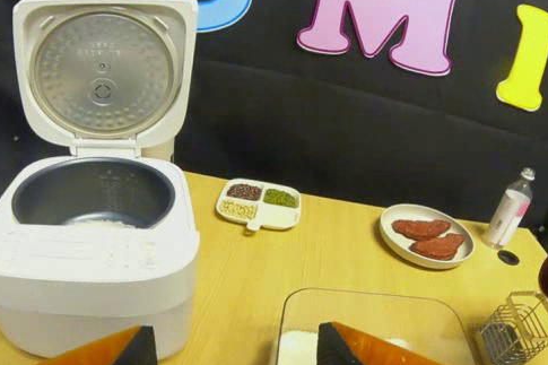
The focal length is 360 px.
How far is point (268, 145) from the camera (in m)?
0.810
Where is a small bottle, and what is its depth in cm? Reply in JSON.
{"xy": [509, 208], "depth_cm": 57.2}
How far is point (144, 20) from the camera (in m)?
0.398
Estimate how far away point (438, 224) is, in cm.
63.6
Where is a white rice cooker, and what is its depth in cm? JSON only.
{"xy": [80, 268], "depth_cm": 24.7}
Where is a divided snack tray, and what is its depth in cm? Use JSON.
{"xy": [259, 203], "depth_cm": 68.2}
